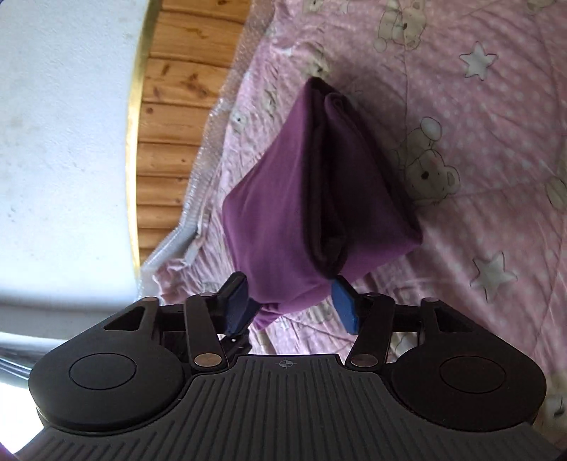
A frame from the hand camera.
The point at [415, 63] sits 0.149 metres from the camera.
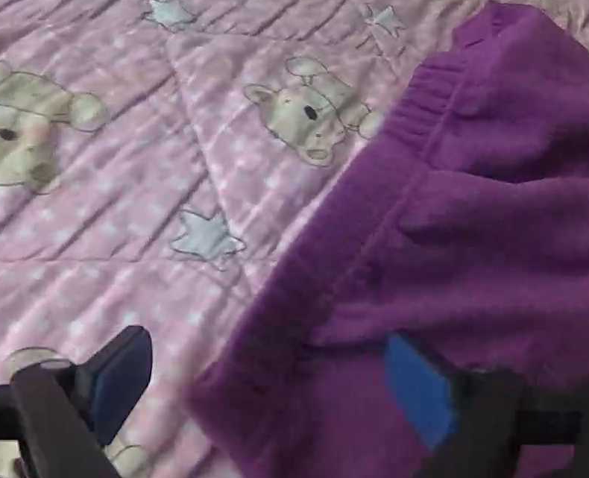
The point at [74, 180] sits 0.198 metres from the camera.
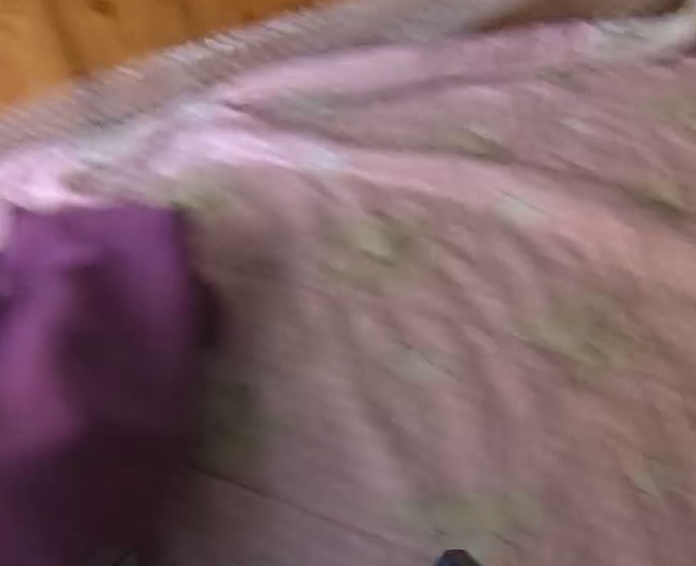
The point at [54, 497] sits 0.263 metres from the camera.
